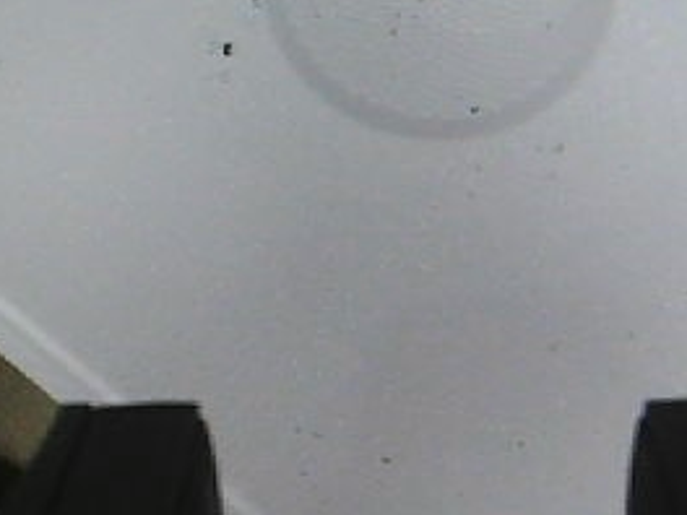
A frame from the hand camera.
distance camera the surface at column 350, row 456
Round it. Its depth is about 12 in.
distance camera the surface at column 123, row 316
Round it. Its depth is about 12 in.
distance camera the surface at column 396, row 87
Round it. Its depth is about 13 in.
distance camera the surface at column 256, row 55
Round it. Its depth is about 13 in.
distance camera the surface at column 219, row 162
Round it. Its depth is about 13 in.
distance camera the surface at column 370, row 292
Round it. Its depth is about 12 in.
